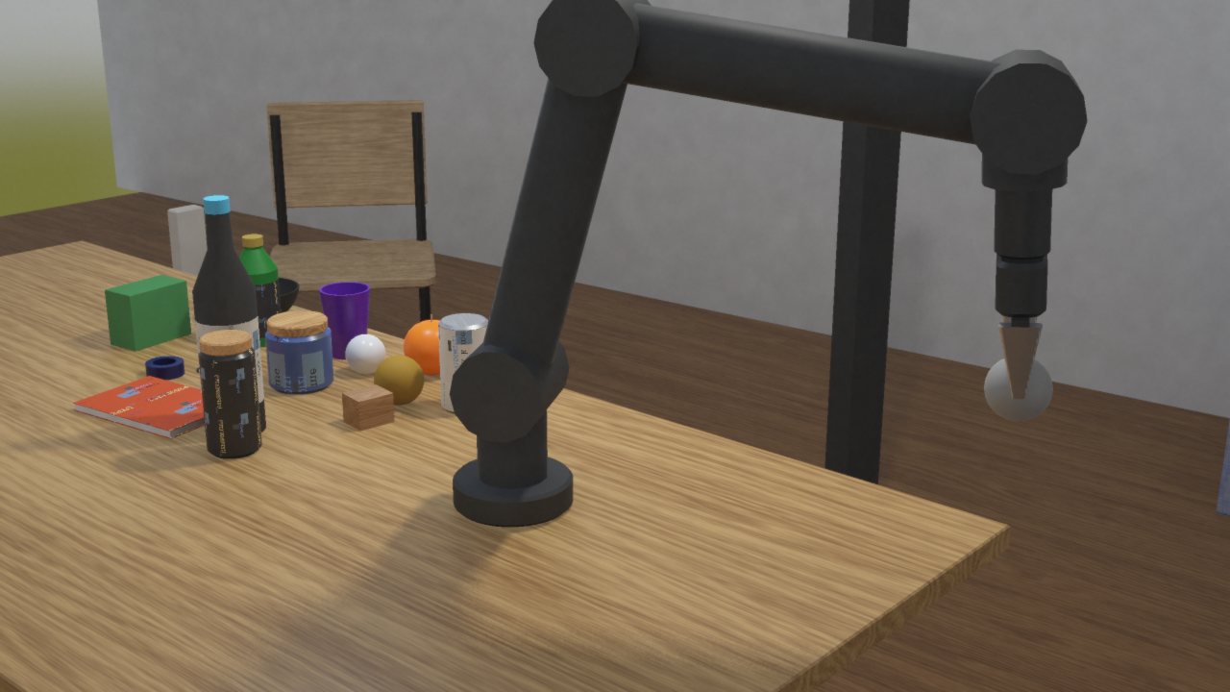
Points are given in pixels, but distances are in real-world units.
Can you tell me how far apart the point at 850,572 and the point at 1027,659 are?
57.44 inches

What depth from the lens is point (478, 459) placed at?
5.202 ft

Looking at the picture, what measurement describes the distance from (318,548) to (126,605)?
0.205 meters

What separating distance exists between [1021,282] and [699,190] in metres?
3.545

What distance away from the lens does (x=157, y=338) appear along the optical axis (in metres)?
2.153

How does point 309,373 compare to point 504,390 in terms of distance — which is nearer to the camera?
point 504,390

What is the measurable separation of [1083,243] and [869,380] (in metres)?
1.307

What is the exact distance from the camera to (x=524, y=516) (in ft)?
5.079

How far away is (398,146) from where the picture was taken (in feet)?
12.892

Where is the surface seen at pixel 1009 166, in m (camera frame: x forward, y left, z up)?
(1.319, -0.365, 0.166)

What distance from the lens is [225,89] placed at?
6251 millimetres

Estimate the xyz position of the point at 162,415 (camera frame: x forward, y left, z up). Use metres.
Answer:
(1.842, 0.584, -0.090)

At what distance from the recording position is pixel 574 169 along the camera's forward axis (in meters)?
1.441

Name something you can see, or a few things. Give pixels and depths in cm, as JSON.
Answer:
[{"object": "ball", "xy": [400, 379], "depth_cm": 187.5}, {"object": "jar", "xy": [230, 394], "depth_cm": 170.3}]

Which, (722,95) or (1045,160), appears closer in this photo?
(1045,160)

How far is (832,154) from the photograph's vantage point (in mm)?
4533

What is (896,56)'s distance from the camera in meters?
1.346
